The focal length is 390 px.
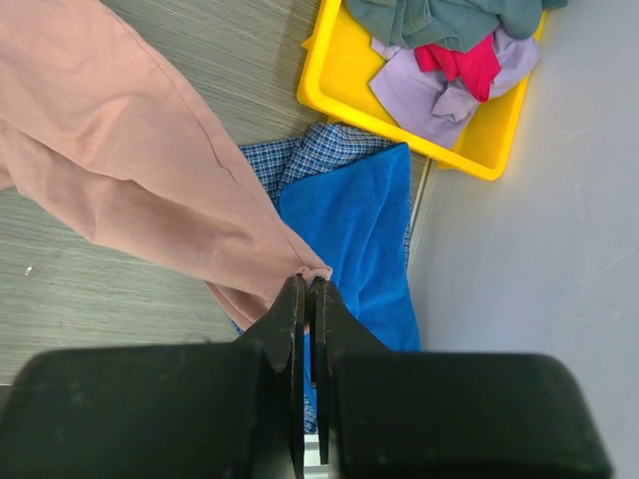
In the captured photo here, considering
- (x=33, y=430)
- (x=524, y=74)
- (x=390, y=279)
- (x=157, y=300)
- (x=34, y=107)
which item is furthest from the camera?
(x=524, y=74)

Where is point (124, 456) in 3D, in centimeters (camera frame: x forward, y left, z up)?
(2.9, 1.5, -1.6)

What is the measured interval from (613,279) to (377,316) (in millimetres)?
210

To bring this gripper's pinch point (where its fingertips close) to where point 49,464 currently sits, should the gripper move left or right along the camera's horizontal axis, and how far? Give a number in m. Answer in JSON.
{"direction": "left", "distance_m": 0.017}

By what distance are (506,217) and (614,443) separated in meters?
0.219

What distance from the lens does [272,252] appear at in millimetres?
184

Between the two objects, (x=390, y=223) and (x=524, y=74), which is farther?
(x=524, y=74)

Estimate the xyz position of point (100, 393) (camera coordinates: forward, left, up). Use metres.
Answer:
(0.032, 0.018, -0.013)

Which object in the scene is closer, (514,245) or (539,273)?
(539,273)

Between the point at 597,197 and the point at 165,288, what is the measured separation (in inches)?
15.55

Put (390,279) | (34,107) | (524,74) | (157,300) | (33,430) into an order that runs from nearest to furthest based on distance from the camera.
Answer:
(33,430) → (34,107) → (157,300) → (390,279) → (524,74)

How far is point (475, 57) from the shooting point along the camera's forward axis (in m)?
0.384

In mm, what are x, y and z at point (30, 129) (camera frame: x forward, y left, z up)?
(246, 185, 70)

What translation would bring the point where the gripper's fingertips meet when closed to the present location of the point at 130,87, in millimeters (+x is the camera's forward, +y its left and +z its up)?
(112, 126, 121)

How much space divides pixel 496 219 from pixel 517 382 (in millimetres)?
436

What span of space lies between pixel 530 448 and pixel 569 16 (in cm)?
51.0

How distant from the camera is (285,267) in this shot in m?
0.177

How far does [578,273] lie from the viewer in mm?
341

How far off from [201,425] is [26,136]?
29.6 cm

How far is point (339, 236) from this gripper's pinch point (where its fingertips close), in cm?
20.7

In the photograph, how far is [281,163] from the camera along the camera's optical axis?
37.3 cm

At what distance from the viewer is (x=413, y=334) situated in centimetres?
44.4

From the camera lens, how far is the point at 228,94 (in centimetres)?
35.5

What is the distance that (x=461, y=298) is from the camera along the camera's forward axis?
1.466 feet

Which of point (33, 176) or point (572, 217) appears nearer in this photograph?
point (33, 176)

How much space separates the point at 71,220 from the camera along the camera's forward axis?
26.1 centimetres

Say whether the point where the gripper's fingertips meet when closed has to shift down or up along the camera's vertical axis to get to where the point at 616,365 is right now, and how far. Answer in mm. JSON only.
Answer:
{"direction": "down", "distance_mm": 81}
